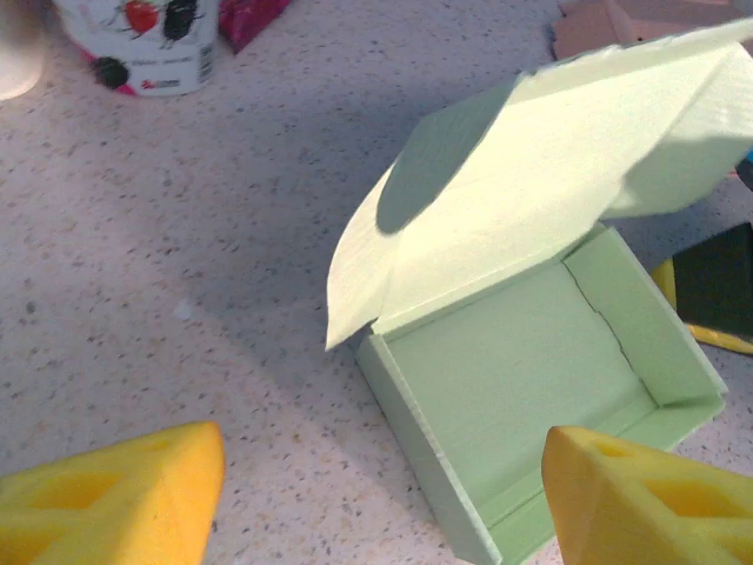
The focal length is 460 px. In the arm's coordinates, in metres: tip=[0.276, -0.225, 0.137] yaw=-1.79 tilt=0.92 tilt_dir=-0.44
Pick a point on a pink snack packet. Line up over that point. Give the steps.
Pink snack packet: at (244, 18)
Going straight down, the gripper lands at: (306, 466)
Error right in the picture ≈ -0.056 m
Error up in the picture ≈ 0.244 m
Picture right, in the arm's axes = (cos(yaw), sin(yaw)) = (cos(-1.79), sin(-1.79)) = (-0.217, -0.976)
Picture up, in the arm's axes = (-sin(yaw), cos(yaw)) = (0.976, -0.217)
Move = error right · picture right + error up · picture up = -0.056 · (-0.217, -0.976) + 0.244 · (0.976, -0.217) = (0.250, 0.002) m
Goal = tip + move = (0.276, -0.225) + (0.250, 0.002) = (0.526, -0.223) m
Length of the move = √(0.250² + 0.002²) = 0.250 m
Lined up to begin with (within 0.02 m)? 0.250 ≥ 0.02, so no
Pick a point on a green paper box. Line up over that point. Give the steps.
Green paper box: at (521, 324)
Going straight down, the gripper lands at: (306, 466)
Error right in the picture ≈ 0.114 m
Error up in the picture ≈ 0.074 m
Picture right, in the arm's axes = (cos(yaw), sin(yaw)) = (cos(-1.79), sin(-1.79)) = (-0.217, -0.976)
Picture up, in the arm's axes = (-sin(yaw), cos(yaw)) = (0.976, -0.217)
Move = error right · picture right + error up · picture up = 0.114 · (-0.217, -0.976) + 0.074 · (0.976, -0.217) = (0.047, -0.127) m
Goal = tip + move = (0.276, -0.225) + (0.047, -0.127) = (0.323, -0.352) m
Length of the move = √(0.047² + (-0.127)²) = 0.135 m
Lined up to begin with (within 0.02 m)? 0.135 ≥ 0.02, so no
